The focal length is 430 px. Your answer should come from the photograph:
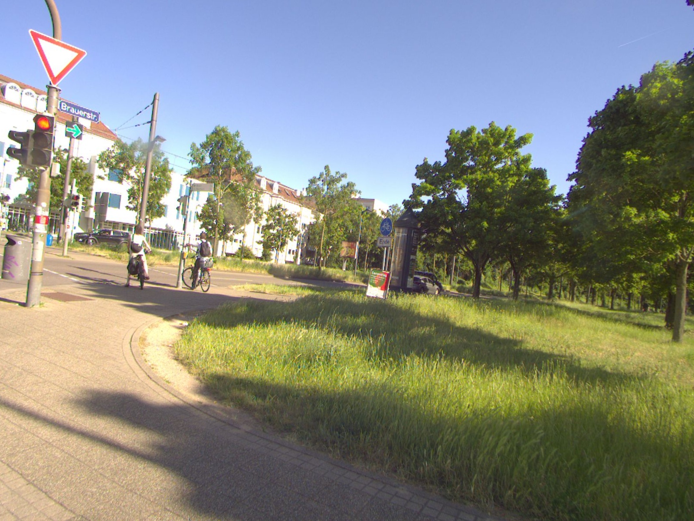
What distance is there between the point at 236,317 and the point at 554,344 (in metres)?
7.47

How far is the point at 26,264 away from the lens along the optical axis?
695 centimetres

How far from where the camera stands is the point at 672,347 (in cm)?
1365

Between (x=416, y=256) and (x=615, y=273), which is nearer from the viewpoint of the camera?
(x=615, y=273)

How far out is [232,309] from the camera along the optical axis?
8957 millimetres

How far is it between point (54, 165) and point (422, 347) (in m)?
6.87

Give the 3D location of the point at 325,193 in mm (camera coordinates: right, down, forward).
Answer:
(-1619, -4877, 32537)

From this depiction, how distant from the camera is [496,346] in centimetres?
949

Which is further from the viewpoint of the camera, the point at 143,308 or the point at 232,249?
the point at 232,249

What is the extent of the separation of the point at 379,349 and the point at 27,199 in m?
46.8

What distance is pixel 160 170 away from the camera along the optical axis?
31823 millimetres

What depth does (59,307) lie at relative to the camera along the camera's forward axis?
7.54m

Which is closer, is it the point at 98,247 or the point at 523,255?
the point at 98,247

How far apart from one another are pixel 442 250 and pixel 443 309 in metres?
17.8

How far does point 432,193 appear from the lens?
84.7ft

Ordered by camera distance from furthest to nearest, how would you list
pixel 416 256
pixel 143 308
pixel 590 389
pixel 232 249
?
pixel 232 249 → pixel 416 256 → pixel 143 308 → pixel 590 389

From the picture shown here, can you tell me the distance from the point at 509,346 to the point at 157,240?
59534 mm

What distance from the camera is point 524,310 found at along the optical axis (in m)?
16.9

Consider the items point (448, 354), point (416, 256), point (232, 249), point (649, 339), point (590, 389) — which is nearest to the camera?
point (590, 389)

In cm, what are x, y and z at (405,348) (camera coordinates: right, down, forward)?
(93, 136, 688)

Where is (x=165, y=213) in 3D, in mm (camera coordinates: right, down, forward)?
(-21837, -5459, 51006)

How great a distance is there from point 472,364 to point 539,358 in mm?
2796

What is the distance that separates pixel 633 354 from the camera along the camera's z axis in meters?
10.7
